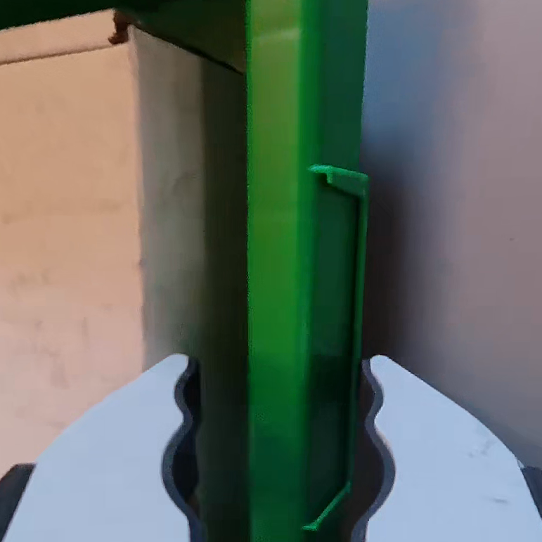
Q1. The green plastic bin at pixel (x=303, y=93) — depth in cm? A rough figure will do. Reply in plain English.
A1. Along the camera's viewing axis, the green plastic bin at pixel (x=303, y=93) is 11 centimeters out.

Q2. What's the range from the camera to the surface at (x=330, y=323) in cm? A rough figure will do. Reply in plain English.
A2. The camera sees the surface at (x=330, y=323) at a depth of 12 centimeters.

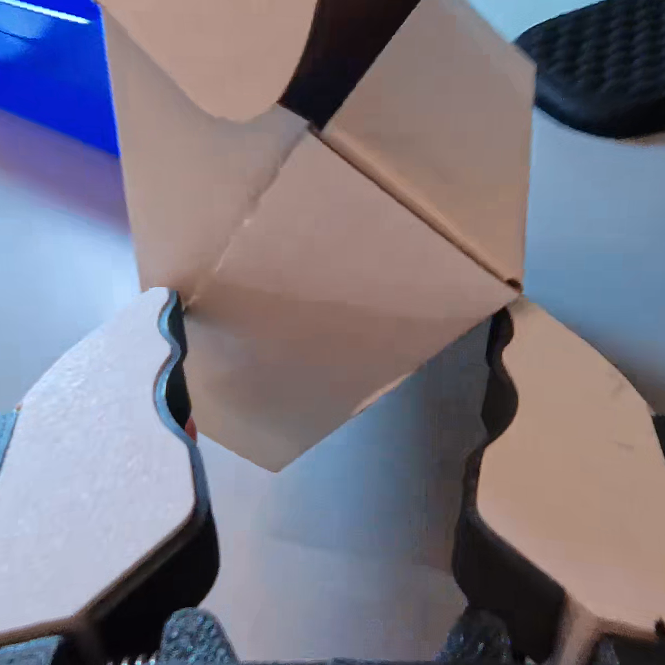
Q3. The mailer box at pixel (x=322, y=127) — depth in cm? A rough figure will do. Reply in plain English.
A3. Along the camera's viewing axis, the mailer box at pixel (x=322, y=127) is 10 centimeters out.

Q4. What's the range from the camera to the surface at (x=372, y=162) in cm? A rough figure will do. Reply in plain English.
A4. The camera sees the surface at (x=372, y=162) at a depth of 10 centimeters.

